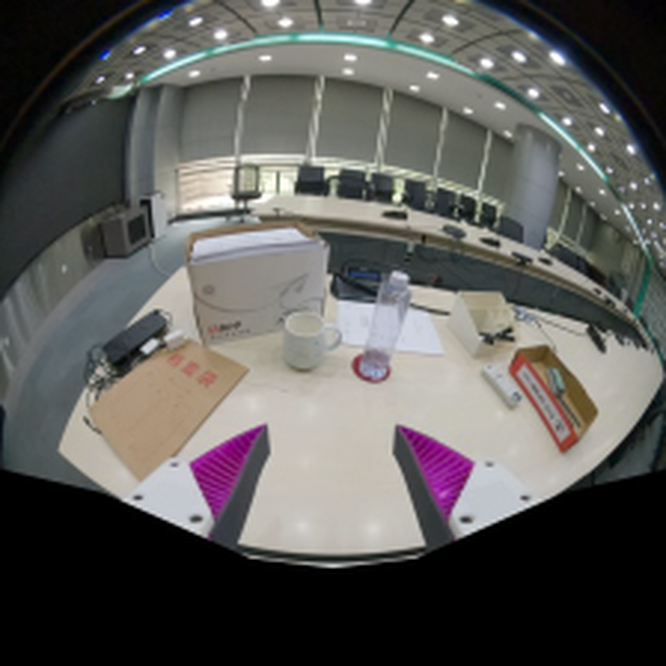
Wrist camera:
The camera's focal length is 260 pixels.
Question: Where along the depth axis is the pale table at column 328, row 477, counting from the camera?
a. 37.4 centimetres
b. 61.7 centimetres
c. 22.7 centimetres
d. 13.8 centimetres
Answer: a

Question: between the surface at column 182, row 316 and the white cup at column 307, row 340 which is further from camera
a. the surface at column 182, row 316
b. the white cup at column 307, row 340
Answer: a

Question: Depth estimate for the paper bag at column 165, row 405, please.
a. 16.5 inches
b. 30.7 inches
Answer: a

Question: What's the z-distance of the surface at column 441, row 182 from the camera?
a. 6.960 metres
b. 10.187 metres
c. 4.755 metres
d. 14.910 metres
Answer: c

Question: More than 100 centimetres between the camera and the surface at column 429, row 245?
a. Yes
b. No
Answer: a

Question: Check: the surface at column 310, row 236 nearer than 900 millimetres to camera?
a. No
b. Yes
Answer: b

